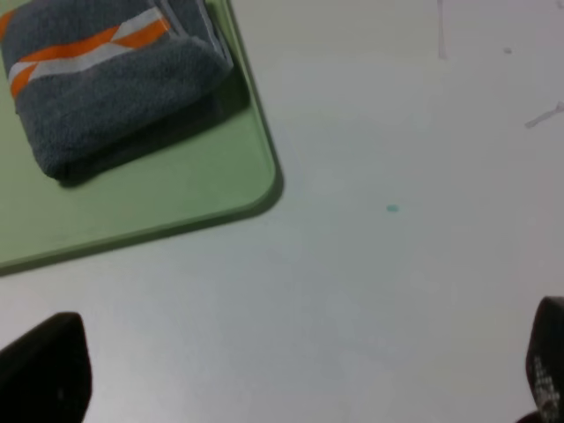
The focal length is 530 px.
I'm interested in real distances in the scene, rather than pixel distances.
A straight line from the spot at pixel (166, 55) to the spot at pixel (423, 343) would be 294 millimetres long.
The distance from the camera to the spot at pixel (278, 330) is 369 millimetres.
In camera coordinates, the spot at pixel (423, 343) has a depth of 359 millimetres.
A straight line from the spot at pixel (356, 16) to the spot at pixel (557, 92) would be 195 millimetres long.
The photo places the spot at pixel (557, 92) at a depth of 461 millimetres.
From the viewpoint of this photo, the spot at pixel (166, 55) is 436 millimetres away.
Ranking the spot at pixel (196, 270) and the spot at pixel (356, 16) by depth, the farther comes out as the spot at pixel (356, 16).
As the crow flies, the spot at pixel (196, 270) to the spot at pixel (278, 330) is 76 millimetres.
